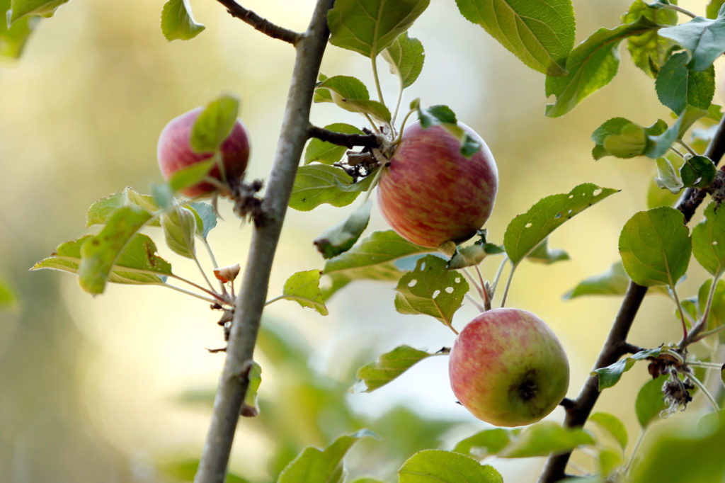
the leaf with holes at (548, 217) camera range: 53 centimeters
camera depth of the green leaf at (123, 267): 51 centimeters
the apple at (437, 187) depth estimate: 52 centimeters
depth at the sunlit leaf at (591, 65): 54 centimeters
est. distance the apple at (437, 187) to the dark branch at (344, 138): 7 centimeters
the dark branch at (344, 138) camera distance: 48 centimeters
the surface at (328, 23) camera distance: 47 centimeters
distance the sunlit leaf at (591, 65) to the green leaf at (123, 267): 28 centimeters
